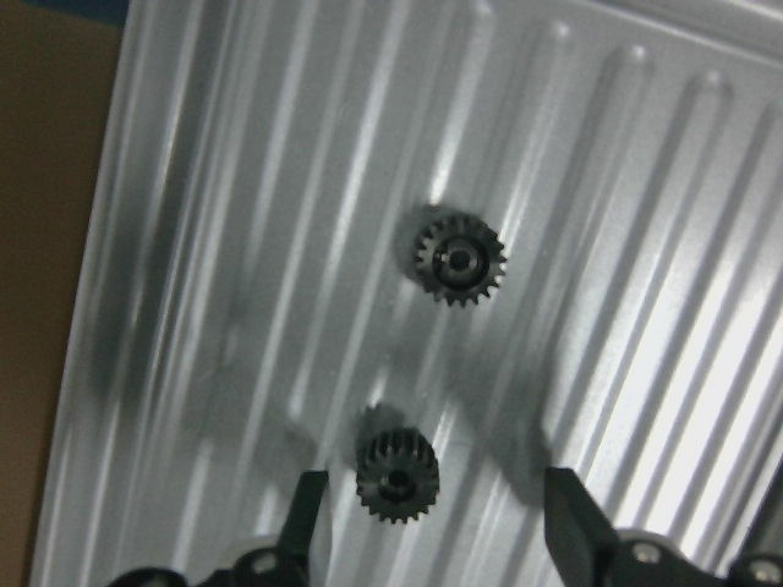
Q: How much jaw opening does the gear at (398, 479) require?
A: 2.0 centimeters
